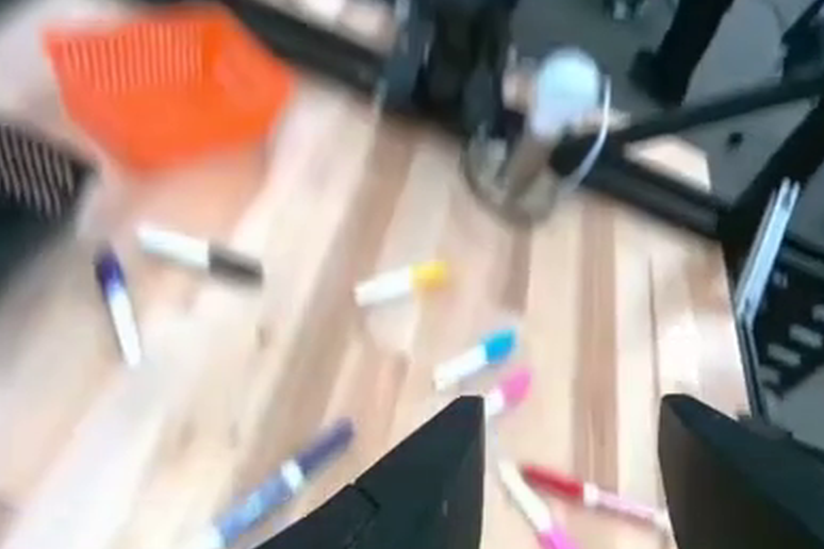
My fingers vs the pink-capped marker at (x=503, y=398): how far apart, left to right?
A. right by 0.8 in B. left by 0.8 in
B

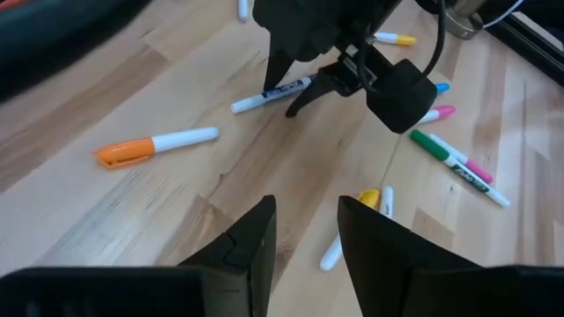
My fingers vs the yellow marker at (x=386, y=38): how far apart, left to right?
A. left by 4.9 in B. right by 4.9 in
B

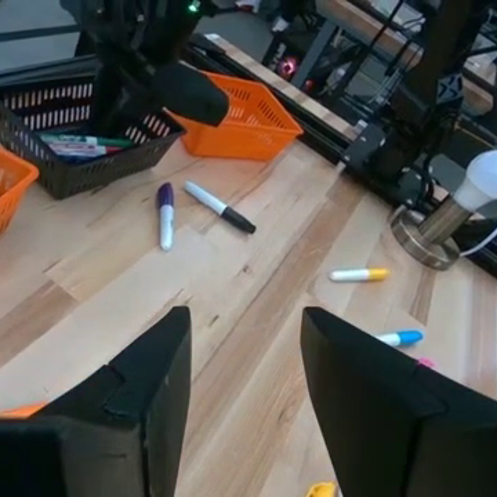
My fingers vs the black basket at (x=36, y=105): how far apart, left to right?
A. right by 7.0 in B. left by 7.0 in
B

